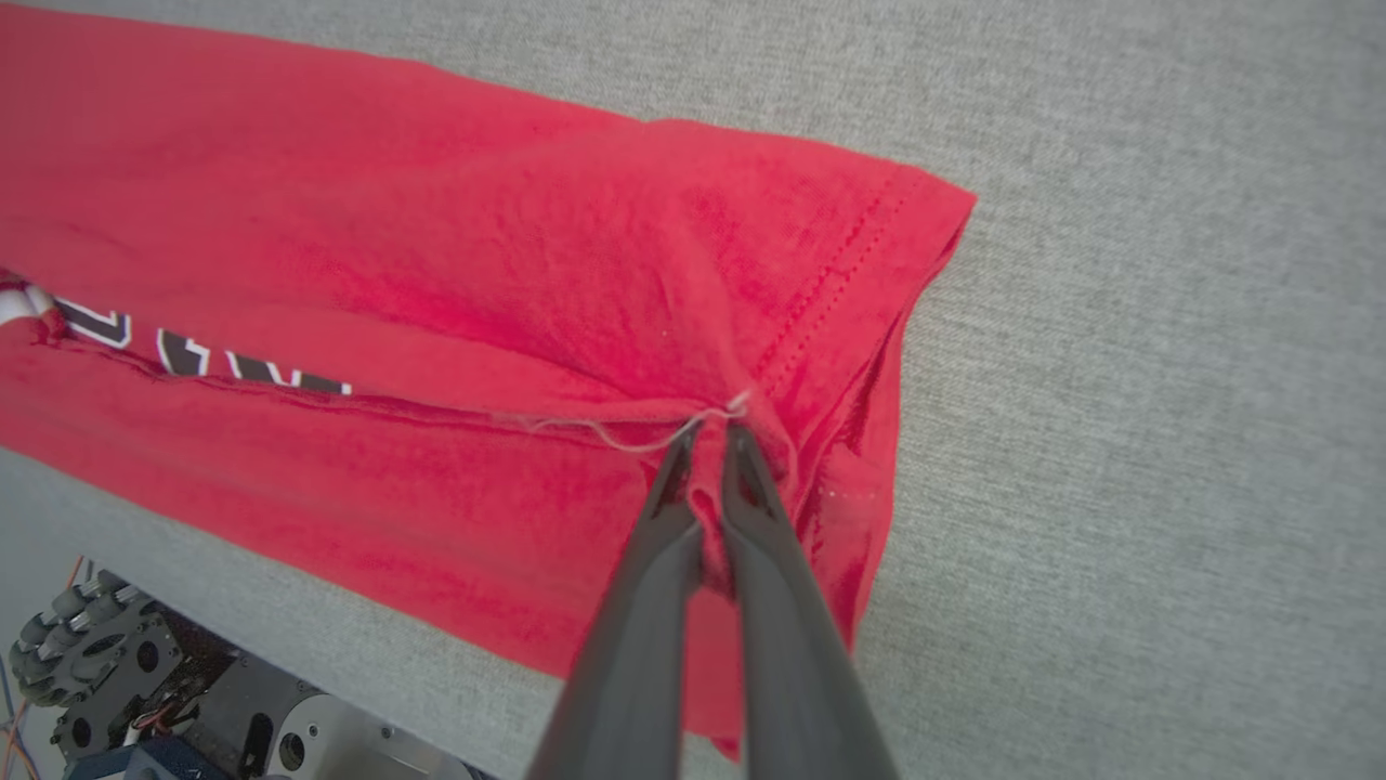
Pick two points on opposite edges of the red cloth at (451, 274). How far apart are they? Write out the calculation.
Actual span ≈ 14.4 cm
Endpoints: (386, 603), (490, 85)
Apparent span = sqrt((490 - 386)^2 + (603 - 85)^2) = 528 px
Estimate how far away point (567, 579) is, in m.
0.133
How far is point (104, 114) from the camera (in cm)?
16.1
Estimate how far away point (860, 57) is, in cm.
12.8
